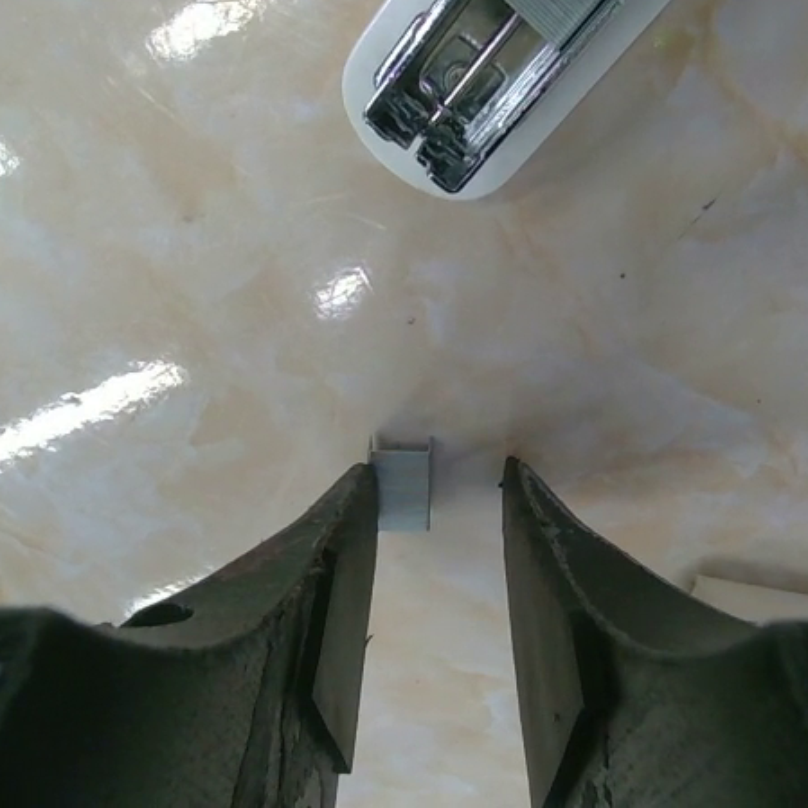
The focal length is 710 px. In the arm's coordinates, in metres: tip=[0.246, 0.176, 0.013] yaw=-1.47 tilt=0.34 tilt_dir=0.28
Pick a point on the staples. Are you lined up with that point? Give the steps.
Staples: at (404, 488)
Where the gripper would land: (442, 470)
Error right in the image ~ -0.008 m
Error up in the image ~ -0.004 m
Image right, in the arm's axes = (cos(yaw), sin(yaw)) = (cos(-1.47), sin(-1.47)) = (0.101, -0.995)
Image up, in the arm's axes = (-sin(yaw), cos(yaw)) = (0.995, 0.101)
Move = error right * image right + error up * image up = -0.008 * (0.101, -0.995) + (-0.004) * (0.995, 0.101) = (-0.005, 0.008) m
Goal = tip + move = (0.246, 0.176) + (-0.005, 0.008) = (0.241, 0.184) m
Length of the move = sqrt((-0.005)**2 + 0.008**2) = 0.009 m
Lined up (within 0.02 m)? 0.009 < 0.02, so yes
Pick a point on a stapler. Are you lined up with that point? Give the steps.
Stapler: at (423, 80)
Where the gripper would land: (442, 470)
Error right in the image ~ 0.000 m
Error up in the image ~ 0.081 m
Image right, in the arm's axes = (cos(yaw), sin(yaw)) = (cos(-1.47), sin(-1.47)) = (0.101, -0.995)
Image up, in the arm's axes = (-sin(yaw), cos(yaw)) = (0.995, 0.101)
Move = error right * image right + error up * image up = 0.000 * (0.101, -0.995) + 0.081 * (0.995, 0.101) = (0.081, 0.008) m
Goal = tip + move = (0.246, 0.176) + (0.081, 0.008) = (0.327, 0.184) m
Length of the move = sqrt(0.081**2 + 0.008**2) = 0.081 m
Lined up (within 0.02 m)? 0.081 >= 0.02, so no
